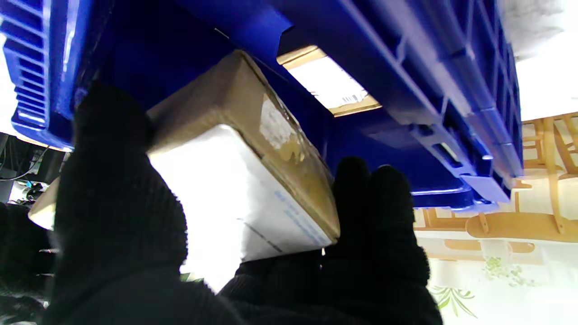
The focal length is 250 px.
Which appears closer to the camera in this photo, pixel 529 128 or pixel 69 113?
pixel 69 113

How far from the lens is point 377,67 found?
0.06m

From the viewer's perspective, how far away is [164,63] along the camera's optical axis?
0.19 meters

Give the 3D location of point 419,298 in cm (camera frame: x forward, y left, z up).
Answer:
(9.6, -5.3, -4.9)

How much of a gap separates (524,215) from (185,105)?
2.189ft

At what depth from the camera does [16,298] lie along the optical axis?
226 mm

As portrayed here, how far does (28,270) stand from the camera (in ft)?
0.79

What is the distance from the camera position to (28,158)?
3.532ft

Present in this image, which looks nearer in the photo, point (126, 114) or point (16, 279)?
point (126, 114)

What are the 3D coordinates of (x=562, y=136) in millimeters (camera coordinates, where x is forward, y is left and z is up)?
(483, -560, 74)

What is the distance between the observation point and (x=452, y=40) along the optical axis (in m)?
0.08

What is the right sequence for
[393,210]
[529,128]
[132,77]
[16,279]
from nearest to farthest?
[393,210], [132,77], [16,279], [529,128]

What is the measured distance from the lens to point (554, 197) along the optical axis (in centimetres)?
47.4

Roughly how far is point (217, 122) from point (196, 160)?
0.057 ft

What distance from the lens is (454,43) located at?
0.08m

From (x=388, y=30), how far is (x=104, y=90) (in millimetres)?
88

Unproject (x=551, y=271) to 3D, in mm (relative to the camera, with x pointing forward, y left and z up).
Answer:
(432, -480, -176)

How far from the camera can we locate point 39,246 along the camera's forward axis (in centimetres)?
25.2

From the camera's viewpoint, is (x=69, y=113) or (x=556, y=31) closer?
(x=69, y=113)

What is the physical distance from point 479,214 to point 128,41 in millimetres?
669

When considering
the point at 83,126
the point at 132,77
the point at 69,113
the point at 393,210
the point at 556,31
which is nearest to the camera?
the point at 83,126

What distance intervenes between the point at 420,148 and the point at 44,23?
270mm

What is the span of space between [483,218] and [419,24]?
0.61 meters
